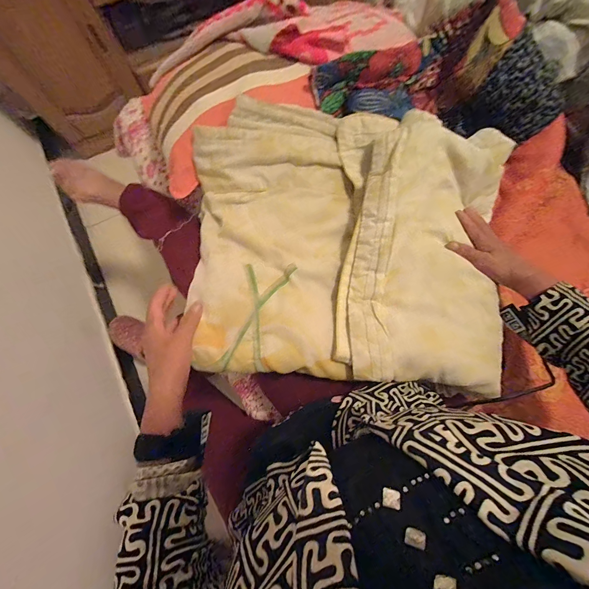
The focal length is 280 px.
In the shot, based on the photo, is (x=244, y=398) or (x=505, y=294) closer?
(x=505, y=294)

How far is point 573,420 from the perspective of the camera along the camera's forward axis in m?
0.453

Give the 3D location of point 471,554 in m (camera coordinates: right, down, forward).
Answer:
(0.108, 0.159, 0.171)

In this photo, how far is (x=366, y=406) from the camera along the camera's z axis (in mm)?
322

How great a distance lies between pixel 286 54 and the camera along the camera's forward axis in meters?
0.502

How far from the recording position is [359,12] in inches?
21.30

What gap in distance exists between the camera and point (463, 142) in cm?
46.9

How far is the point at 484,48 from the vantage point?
1.619 feet

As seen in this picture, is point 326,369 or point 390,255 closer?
point 326,369

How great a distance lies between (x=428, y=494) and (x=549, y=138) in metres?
0.654

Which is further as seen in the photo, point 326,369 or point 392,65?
point 392,65

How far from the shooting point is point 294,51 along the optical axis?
19.48 inches

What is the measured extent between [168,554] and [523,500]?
0.981 feet

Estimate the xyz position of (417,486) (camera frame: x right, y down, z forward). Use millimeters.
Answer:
(91, 143, 208)

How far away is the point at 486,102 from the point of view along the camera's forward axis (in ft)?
1.707

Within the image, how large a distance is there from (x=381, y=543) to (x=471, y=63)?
2.343 feet

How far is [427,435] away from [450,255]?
0.335 meters

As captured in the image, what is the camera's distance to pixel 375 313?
1.425 ft

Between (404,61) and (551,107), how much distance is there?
0.275m

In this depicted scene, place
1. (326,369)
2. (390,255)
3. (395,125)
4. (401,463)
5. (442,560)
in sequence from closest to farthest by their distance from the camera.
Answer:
(442,560)
(401,463)
(326,369)
(390,255)
(395,125)

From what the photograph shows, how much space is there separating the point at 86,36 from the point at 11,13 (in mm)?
181

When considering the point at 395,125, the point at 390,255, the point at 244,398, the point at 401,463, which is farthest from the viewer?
the point at 244,398

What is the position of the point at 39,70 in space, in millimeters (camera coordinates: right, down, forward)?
(-852, -748, 933)
